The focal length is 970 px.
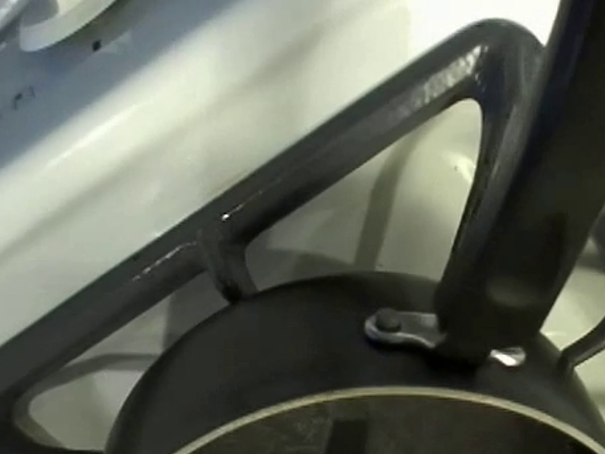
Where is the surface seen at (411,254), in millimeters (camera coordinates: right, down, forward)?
(43, 11, 388)

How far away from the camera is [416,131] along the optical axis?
354 mm

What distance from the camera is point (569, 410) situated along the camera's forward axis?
0.262 meters

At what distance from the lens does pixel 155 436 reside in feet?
0.874

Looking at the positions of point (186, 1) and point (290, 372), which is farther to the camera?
point (186, 1)

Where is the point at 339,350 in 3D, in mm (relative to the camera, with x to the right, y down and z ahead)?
(10, 34, 266)

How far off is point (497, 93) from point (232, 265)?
107 millimetres

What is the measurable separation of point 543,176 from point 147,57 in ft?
0.548

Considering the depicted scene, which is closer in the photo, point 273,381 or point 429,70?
point 273,381

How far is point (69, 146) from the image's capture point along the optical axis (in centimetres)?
33.6

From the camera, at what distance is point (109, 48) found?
35.2cm

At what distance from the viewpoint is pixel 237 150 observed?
34.1 centimetres

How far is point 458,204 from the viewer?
14.84 inches

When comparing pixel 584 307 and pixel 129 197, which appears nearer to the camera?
pixel 129 197

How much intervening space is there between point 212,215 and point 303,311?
7.1 cm

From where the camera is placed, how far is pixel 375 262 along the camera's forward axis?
1.280 ft

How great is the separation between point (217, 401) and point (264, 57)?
0.121 m

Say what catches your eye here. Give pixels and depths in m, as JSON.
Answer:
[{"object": "grates", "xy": [344, 143], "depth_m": 0.336}, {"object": "bracket", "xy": [401, 328], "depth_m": 0.265}]
